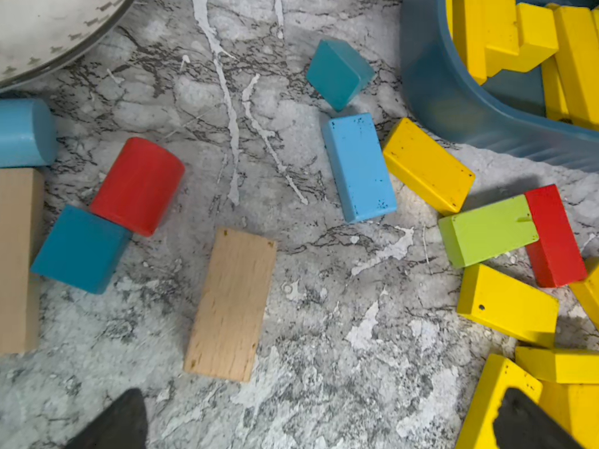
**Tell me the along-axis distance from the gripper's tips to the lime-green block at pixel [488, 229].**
134mm

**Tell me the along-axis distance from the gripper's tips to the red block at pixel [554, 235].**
143mm

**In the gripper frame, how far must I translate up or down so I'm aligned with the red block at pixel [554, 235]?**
down by 47mm

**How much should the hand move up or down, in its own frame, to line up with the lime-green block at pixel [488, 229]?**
down by 36mm

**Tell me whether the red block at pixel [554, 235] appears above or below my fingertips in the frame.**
above

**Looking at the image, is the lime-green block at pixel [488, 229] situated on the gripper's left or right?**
right

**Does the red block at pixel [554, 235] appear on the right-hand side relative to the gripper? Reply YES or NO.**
YES

